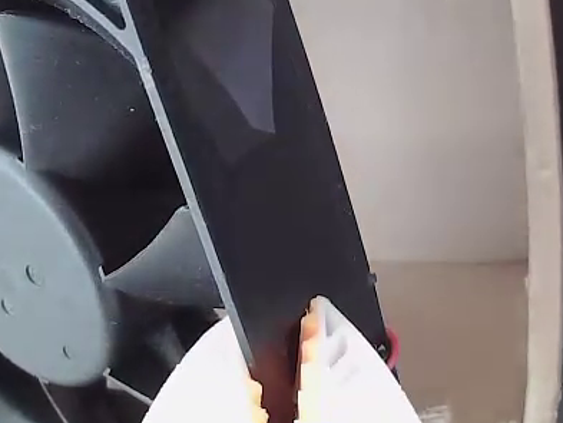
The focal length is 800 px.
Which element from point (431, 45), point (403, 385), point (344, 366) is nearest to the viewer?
point (344, 366)

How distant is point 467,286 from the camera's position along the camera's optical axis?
21.4 centimetres

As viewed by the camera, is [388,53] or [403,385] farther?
[388,53]

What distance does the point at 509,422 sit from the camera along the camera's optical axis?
14.7 cm

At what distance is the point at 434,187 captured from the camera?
22.6 cm

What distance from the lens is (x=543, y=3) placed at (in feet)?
0.394

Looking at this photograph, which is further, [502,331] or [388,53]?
[388,53]

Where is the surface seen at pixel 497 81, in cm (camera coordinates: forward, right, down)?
(20.9, 6.0, -3.6)

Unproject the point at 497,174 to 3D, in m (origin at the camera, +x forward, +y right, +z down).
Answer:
(0.218, 0.061, -0.010)

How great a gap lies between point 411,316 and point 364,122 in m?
0.059

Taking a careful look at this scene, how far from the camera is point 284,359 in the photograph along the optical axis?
133 mm

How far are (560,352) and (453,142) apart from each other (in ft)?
0.308

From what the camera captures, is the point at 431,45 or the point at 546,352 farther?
the point at 431,45

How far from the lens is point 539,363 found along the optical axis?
5.40 inches

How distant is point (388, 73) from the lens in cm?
22.0

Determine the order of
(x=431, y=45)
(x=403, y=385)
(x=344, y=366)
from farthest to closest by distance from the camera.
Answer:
(x=431, y=45) > (x=403, y=385) > (x=344, y=366)

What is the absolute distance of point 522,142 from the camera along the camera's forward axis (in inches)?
8.35

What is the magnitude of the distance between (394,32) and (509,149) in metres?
0.046

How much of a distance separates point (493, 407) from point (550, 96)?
0.220 ft

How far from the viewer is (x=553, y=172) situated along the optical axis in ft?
0.419

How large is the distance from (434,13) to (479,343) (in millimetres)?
91

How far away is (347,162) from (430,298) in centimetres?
4.9

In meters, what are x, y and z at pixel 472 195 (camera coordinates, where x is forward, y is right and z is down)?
(0.222, 0.055, -0.004)
